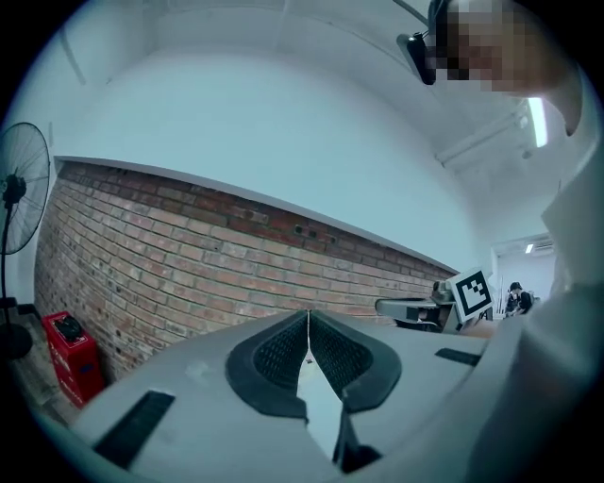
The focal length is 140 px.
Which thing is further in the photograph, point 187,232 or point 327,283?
point 327,283

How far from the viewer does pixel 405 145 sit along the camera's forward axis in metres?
0.93

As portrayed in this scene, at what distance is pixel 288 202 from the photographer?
53.3 cm

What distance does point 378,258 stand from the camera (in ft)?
2.67

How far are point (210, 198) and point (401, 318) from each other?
0.76 m

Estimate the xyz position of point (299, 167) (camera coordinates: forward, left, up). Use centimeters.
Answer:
(56.4, 1.9, 31.2)

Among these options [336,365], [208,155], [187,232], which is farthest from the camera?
[187,232]

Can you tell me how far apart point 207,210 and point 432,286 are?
1.74 m

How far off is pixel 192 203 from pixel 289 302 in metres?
0.62

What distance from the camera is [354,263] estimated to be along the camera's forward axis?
749mm

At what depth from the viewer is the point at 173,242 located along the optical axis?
0.48 m

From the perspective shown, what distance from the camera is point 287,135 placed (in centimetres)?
56.9

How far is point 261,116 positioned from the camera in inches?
21.32

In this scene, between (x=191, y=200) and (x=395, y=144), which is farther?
(x=395, y=144)

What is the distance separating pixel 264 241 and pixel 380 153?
2.947 feet

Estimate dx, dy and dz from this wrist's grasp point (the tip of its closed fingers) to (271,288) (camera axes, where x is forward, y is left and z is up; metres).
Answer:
(0.483, 0.150, -0.153)

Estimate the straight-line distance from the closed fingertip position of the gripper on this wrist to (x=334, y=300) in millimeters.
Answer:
634

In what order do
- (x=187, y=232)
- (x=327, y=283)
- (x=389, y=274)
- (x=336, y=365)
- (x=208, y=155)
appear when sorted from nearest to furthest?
(x=336, y=365) < (x=208, y=155) < (x=187, y=232) < (x=327, y=283) < (x=389, y=274)

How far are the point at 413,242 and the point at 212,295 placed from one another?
1.11 meters

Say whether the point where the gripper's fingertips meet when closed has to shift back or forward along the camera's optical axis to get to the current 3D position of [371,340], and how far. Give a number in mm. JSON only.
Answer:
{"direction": "back", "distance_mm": 50}

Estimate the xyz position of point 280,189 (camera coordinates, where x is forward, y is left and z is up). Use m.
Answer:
(0.525, 0.090, 0.199)

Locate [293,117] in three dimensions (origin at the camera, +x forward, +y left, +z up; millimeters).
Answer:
(596, 57, 636)

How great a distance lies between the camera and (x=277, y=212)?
654 mm

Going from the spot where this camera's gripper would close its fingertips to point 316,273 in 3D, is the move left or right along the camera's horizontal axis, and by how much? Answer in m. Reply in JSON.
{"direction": "right", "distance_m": 0.052}

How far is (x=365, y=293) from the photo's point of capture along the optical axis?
743mm

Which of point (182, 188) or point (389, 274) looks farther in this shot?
point (389, 274)

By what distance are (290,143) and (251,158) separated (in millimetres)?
193
